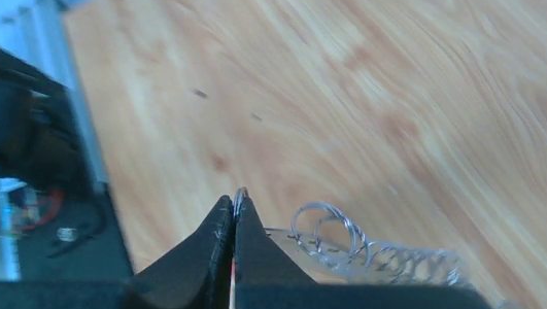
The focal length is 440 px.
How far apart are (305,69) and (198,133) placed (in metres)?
0.126

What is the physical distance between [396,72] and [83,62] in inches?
15.02

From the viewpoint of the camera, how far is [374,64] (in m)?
0.425

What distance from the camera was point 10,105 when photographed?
1.226 ft

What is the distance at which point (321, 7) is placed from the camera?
47.2 centimetres

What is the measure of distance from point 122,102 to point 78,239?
16.1 centimetres

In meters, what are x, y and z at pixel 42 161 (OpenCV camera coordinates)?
(-0.225, 0.007, 0.421)

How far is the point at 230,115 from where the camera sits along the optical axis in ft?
1.473

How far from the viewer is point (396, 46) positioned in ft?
1.400

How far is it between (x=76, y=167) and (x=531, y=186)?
1.389 ft

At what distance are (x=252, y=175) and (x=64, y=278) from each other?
0.210 meters

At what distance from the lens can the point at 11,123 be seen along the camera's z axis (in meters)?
0.371

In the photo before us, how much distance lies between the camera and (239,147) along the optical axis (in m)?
0.430

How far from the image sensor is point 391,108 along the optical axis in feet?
1.316

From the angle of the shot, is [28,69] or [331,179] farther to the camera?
[331,179]

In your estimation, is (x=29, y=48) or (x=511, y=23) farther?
(x=29, y=48)

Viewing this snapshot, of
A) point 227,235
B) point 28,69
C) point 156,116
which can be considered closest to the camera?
point 227,235

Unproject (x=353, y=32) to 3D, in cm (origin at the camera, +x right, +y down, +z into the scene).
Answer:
(8.0, -12.3, 44.7)

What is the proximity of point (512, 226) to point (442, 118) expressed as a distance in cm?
10.2

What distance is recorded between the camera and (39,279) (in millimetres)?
429

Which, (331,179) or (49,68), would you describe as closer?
(331,179)

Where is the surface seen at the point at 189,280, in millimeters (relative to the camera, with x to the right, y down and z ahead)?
(-15, 22, 78)

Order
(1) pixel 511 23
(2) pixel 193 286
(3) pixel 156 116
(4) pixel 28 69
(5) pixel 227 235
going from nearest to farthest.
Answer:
(2) pixel 193 286
(5) pixel 227 235
(4) pixel 28 69
(1) pixel 511 23
(3) pixel 156 116
